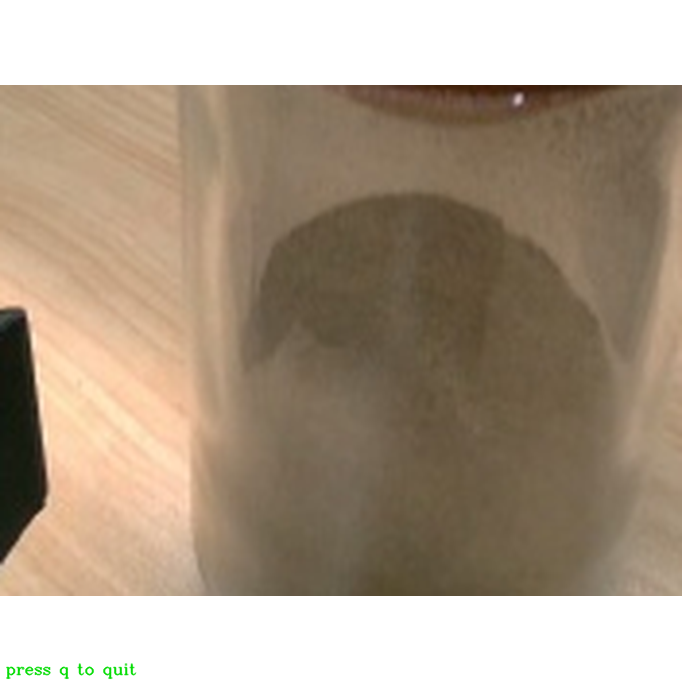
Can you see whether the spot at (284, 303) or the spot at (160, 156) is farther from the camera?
The spot at (160, 156)
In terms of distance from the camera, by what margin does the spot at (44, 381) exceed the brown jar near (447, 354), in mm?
Roughly 85 mm
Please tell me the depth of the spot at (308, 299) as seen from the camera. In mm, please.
Roughly 78 mm
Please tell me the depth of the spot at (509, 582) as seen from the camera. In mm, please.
Roughly 98 mm
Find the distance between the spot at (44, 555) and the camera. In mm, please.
Roughly 136 mm
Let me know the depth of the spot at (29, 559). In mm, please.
Roughly 135 mm
